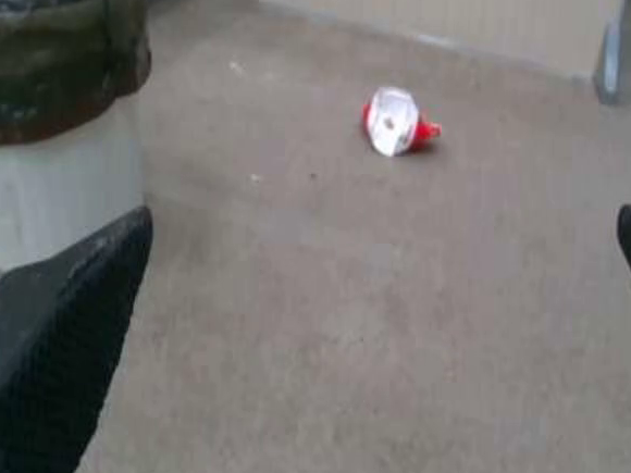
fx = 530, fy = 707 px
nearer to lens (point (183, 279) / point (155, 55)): Point (183, 279)
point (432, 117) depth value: 44.2 inches
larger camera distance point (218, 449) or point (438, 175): Point (438, 175)
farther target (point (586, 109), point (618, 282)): Point (586, 109)
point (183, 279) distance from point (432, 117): 25.1 inches
